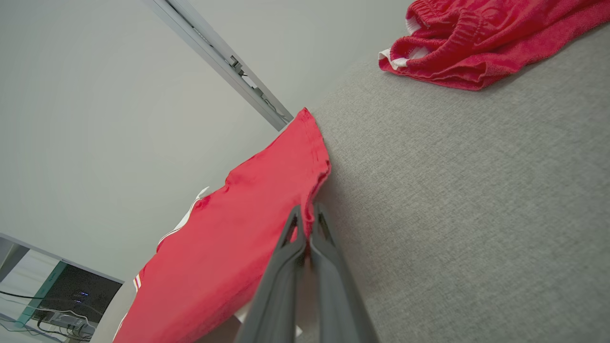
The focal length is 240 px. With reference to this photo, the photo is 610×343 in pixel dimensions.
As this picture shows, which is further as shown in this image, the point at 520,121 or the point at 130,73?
the point at 130,73

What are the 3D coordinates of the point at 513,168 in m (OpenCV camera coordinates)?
(0.111, -0.002, 0.121)

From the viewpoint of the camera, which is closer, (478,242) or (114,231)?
(478,242)

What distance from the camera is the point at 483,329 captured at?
3.81 inches

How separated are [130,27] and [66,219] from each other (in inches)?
26.59

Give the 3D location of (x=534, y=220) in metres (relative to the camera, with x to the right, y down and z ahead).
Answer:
(0.106, 0.022, 0.103)

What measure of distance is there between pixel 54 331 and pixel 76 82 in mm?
1640

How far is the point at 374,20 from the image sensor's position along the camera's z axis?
61.4 cm

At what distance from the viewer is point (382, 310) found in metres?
0.127

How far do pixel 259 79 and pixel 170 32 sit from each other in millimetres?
238

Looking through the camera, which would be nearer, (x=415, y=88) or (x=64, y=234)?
(x=415, y=88)

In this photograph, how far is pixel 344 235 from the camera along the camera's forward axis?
0.169 m

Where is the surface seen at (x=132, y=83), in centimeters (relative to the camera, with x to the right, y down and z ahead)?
(-44.8, -23.5, 61.2)

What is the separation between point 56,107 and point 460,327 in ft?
3.017

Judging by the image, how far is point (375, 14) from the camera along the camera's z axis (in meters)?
0.605

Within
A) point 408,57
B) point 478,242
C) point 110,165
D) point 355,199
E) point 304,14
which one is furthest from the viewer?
point 110,165

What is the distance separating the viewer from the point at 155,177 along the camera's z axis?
29.99 inches

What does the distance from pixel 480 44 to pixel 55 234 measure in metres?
1.208

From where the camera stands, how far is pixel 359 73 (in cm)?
33.3

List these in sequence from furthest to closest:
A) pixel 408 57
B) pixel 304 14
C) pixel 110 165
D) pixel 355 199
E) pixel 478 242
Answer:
pixel 110 165
pixel 304 14
pixel 408 57
pixel 355 199
pixel 478 242

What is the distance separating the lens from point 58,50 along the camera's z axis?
1.787 feet

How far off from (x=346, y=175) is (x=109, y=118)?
740 mm

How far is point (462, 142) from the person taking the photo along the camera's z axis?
0.493ft
